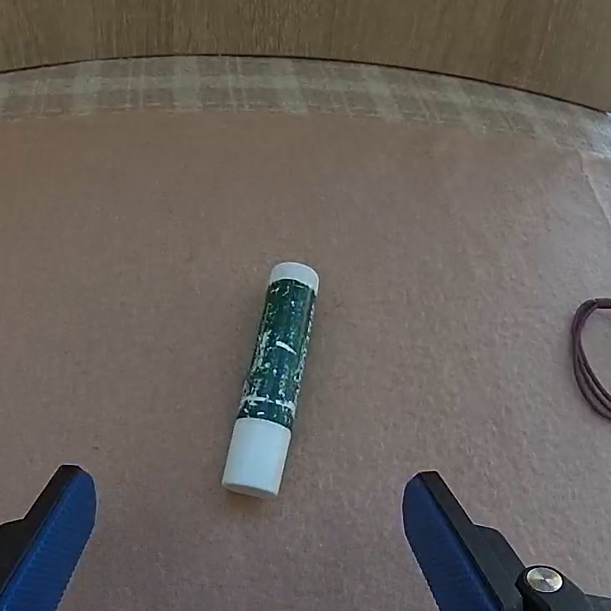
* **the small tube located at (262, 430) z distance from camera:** 132 mm.
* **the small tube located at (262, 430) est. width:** 15 mm.
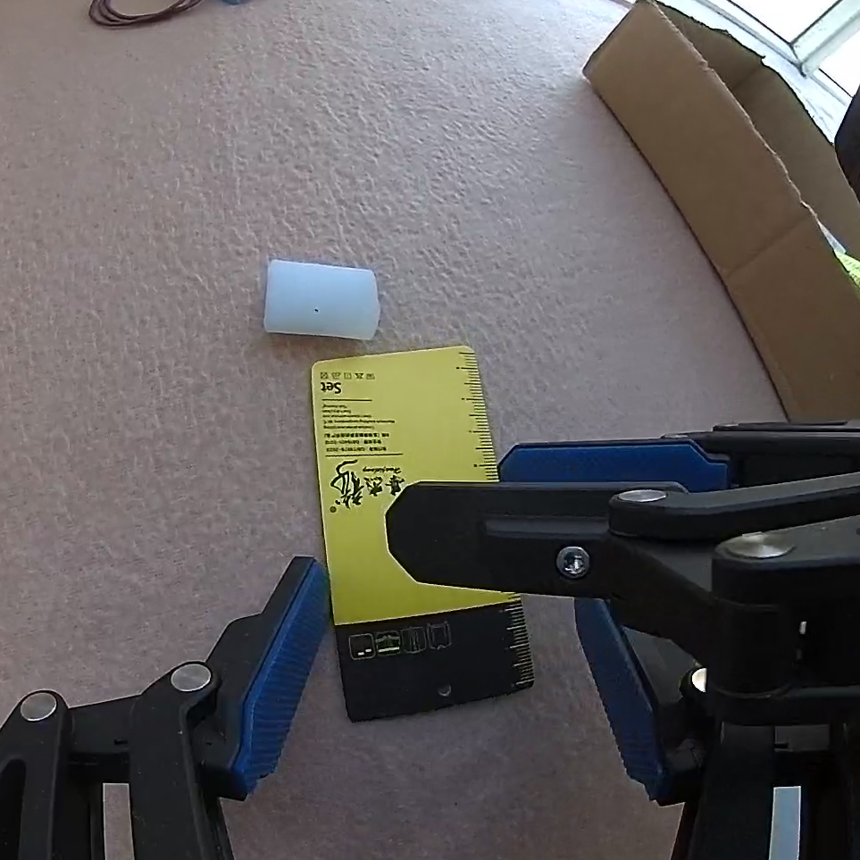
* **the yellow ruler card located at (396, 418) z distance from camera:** 146 mm.
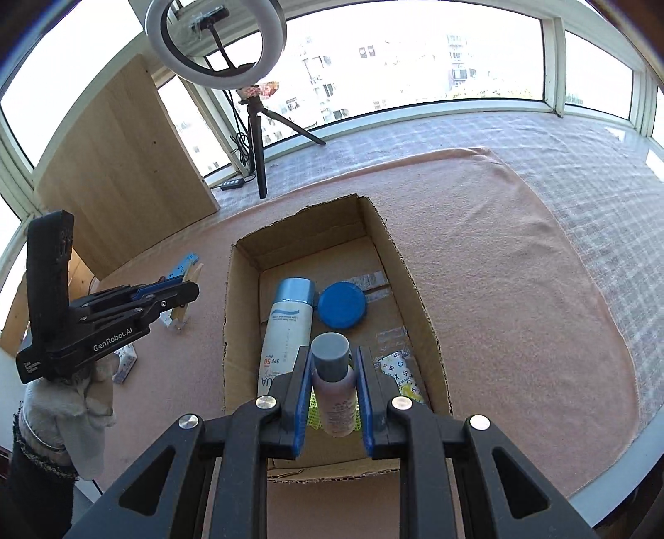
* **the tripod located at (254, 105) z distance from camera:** 364 mm.
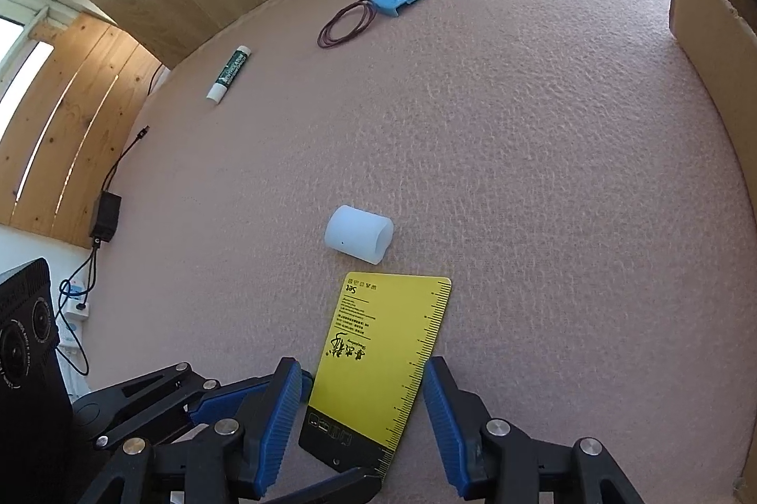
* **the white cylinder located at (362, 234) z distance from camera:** 139 mm.
